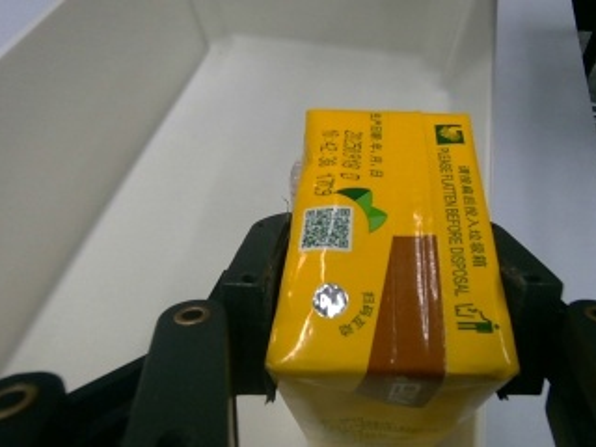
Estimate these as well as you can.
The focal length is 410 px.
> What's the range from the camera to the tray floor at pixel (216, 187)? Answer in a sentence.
I'd estimate 22.5 cm.
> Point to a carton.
(375, 168)
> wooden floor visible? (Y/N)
N
